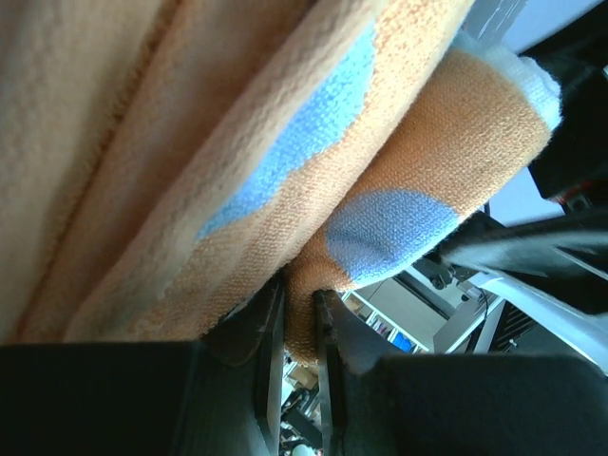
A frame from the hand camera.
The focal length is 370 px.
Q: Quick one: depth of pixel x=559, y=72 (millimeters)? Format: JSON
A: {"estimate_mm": 168}
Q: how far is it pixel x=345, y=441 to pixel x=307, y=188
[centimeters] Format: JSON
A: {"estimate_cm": 5.7}
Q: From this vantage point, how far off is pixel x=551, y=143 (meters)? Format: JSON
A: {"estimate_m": 0.188}
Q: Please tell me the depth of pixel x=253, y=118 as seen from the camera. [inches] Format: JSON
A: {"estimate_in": 2.9}
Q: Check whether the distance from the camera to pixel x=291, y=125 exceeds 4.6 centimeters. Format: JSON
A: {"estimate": true}
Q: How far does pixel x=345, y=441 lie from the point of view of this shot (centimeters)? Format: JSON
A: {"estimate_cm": 7.1}
